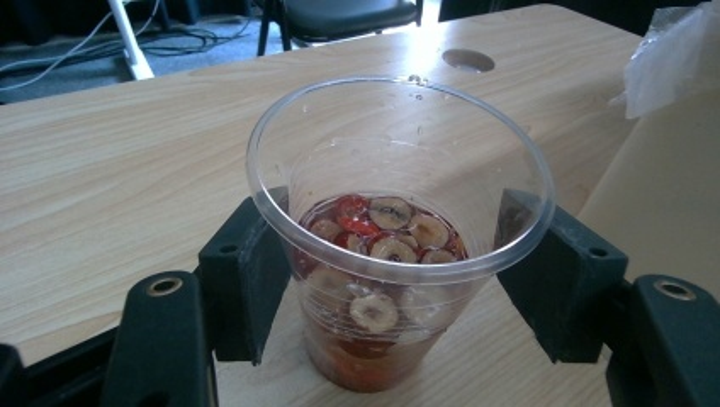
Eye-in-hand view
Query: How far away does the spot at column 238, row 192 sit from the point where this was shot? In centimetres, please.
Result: about 20.2 centimetres
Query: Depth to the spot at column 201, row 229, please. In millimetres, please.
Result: about 182 millimetres
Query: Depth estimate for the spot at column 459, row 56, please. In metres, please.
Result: about 0.350 metres
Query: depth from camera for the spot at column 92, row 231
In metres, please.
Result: about 0.177 metres
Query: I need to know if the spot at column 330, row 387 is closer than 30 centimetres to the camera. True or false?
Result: true
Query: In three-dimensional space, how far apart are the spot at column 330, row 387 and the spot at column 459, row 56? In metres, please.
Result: about 0.317 metres
